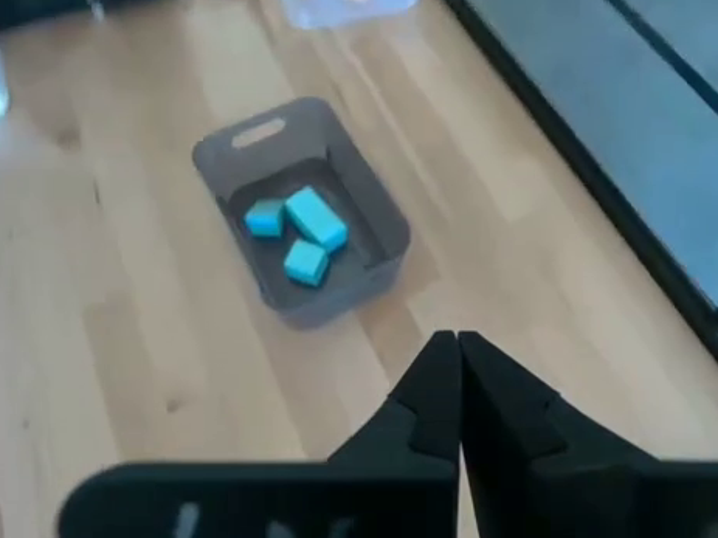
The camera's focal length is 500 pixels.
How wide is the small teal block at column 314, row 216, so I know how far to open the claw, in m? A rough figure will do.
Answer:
About 0.04 meters across.
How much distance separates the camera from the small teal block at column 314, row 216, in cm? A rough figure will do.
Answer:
Somewhere near 50 centimeters.
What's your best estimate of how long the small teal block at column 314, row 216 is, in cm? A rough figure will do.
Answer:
About 7 centimeters, I think.
